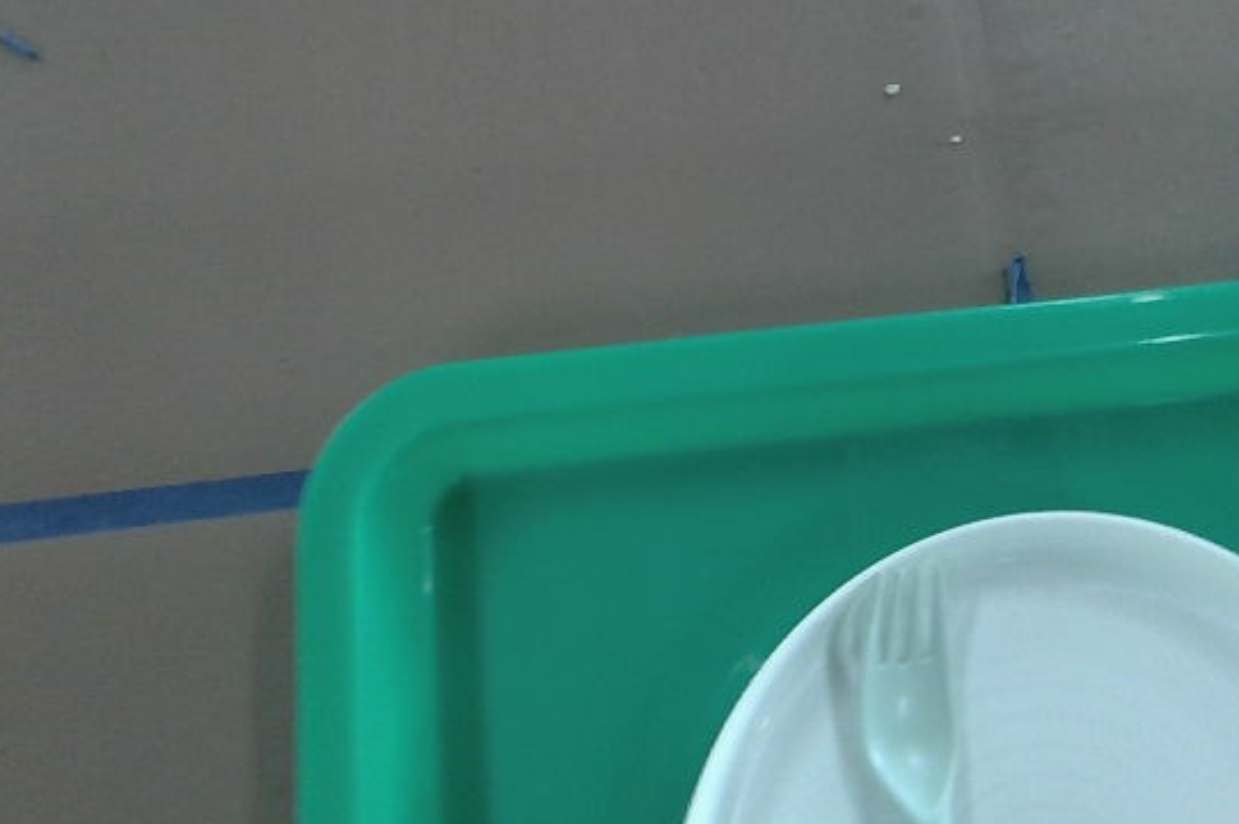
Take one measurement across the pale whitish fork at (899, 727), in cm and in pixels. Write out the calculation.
Physical size ≈ 2.8 cm
Opposite edges: (839, 732), (955, 723)
Apparent size = √((955 - 839)² + (732 - 723)²) = 116 px
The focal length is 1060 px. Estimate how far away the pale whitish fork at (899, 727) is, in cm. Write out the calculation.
Depth = focal length × physical size / apparent size = 1060 × 2.8 / 116 = 25.6 cm
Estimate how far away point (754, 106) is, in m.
0.30
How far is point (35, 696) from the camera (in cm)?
26.3
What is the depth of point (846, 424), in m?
0.27
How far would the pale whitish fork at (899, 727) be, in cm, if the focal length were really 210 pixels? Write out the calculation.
Depth = focal length × physical size / apparent size = 210 × 2.8 / 116 = 5.1 cm
